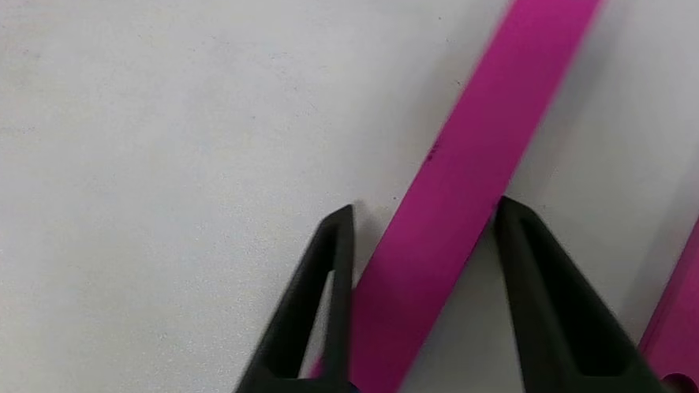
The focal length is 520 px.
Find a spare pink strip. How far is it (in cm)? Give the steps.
Position in the image: (461, 189)
Edge pixels: (420, 167), (494, 207)
Apparent size = sqrt((494 - 420)**2 + (207 - 167)**2) = 84 px
Real size ~ 1.9 cm
Distance = focal length * real size / apparent size = 520 * 1.9 / 84 = 11.8 cm
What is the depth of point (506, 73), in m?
0.118
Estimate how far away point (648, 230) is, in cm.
12.3
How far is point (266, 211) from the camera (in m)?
0.132
